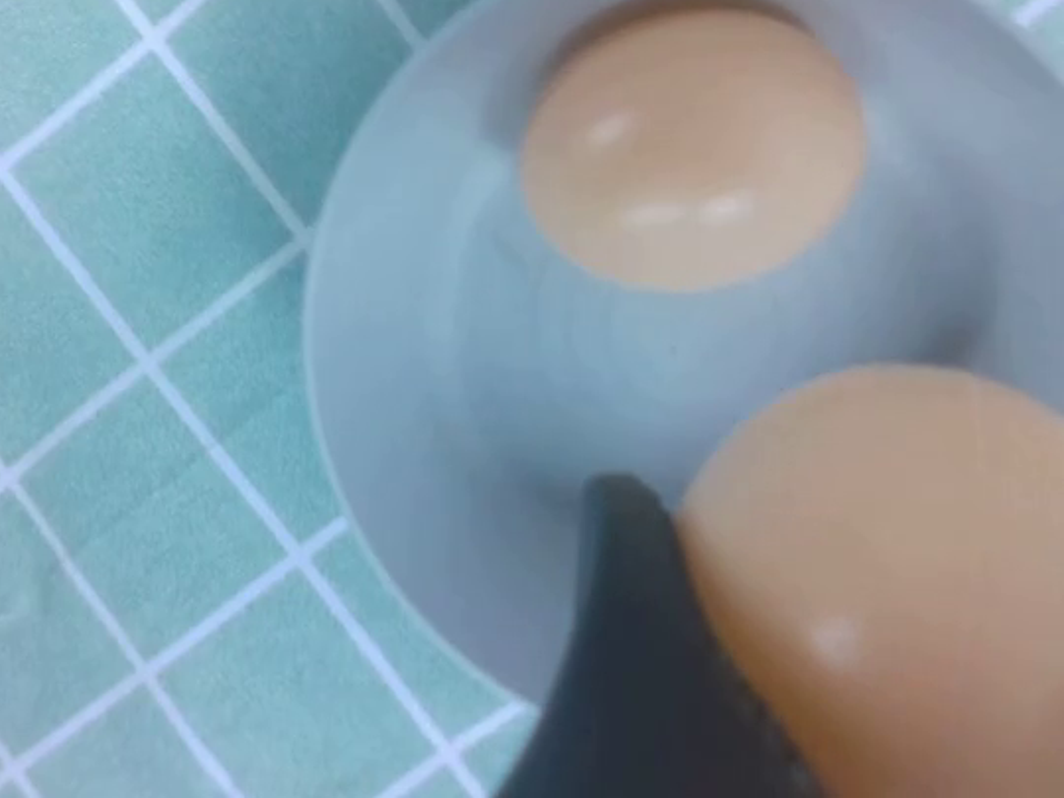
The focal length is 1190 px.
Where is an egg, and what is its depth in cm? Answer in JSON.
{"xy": [907, 582], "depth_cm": 9.3}
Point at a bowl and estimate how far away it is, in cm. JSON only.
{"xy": [393, 286], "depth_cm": 20.6}
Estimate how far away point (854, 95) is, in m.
0.175
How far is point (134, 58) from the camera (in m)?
0.232
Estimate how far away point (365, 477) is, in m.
0.192
